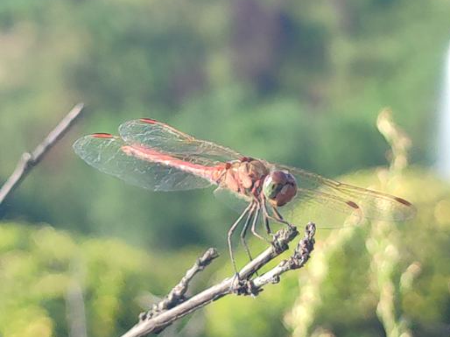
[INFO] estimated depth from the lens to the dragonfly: 0.12 meters.
